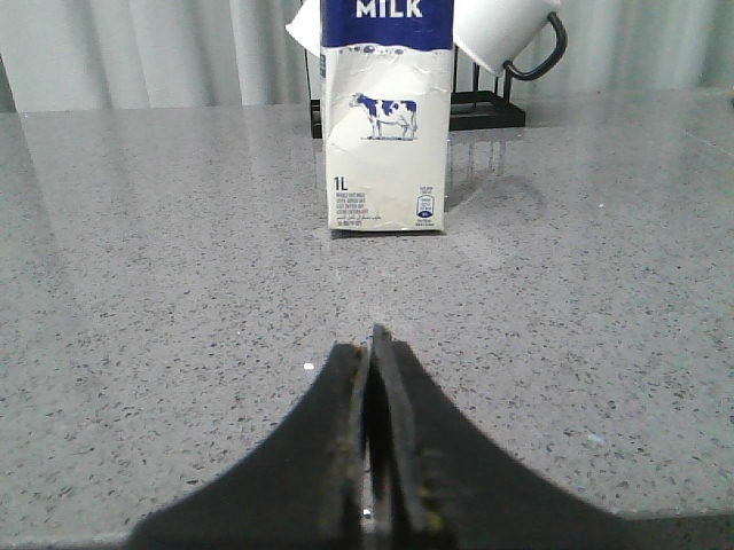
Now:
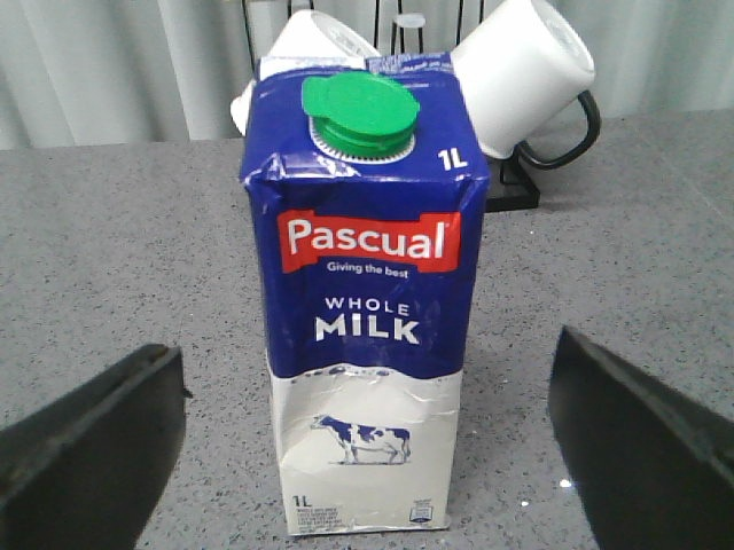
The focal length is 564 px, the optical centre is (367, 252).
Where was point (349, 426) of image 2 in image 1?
[375, 102]
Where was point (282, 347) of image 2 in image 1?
[335, 16]
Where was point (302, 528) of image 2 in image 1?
[338, 219]
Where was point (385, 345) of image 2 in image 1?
[401, 24]
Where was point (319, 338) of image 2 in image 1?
[358, 15]
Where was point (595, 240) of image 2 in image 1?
[569, 138]
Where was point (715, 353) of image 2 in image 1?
[659, 175]
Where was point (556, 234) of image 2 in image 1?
[538, 136]
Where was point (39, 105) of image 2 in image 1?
[127, 75]
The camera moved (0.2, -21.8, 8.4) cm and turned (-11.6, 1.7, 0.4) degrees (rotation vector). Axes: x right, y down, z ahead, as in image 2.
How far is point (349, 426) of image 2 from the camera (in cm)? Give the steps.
In image 1: (375, 102)
Lens distortion: small
Without the rotation = (375, 102) rotated by (11.6, -1.7, -0.4) degrees = (357, -29)
Disparity in y = -29 - 426 = -455 px
Pixels from centre = -29 - 252 = -281 px
Depth = (focal length * move down - pixels from centre * move ahead) / disparity = (564 * (-21.8) - (-281) * 8.4) / (-455) = (-12295.2 - (-2360.4)) / (-455) = -9934.8 / (-455) = 21.8 cm
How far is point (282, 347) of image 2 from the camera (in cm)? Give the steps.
In image 1: (335, 16)
Lens distortion: small
Without the rotation = (335, 16) rotated by (11.6, -1.7, -0.4) degrees = (311, -133)
Disparity in y = -133 - 347 = -480 px
Pixels from centre = -133 - 252 = -385 px
Depth = (focal length * move down - pixels from centre * move ahead) / disparity = (564 * (-21.8) - (-385) * 8.4) / (-480) = (-12295.2 - (-3234)) / (-480) = -9061.2 / (-480) = 18.9 cm
